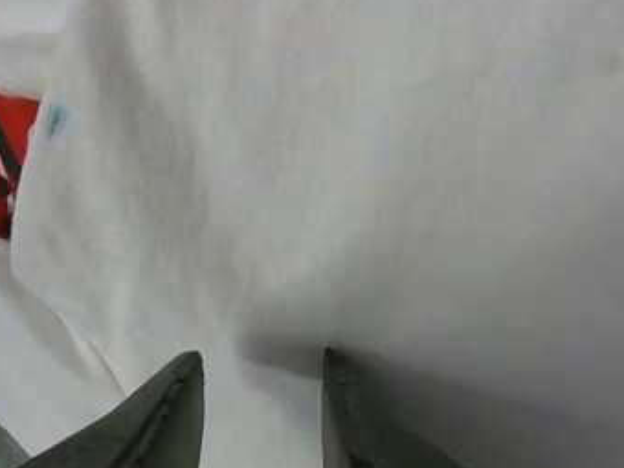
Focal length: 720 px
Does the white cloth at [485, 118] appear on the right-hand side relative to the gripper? Yes
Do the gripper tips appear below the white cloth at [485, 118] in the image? Yes
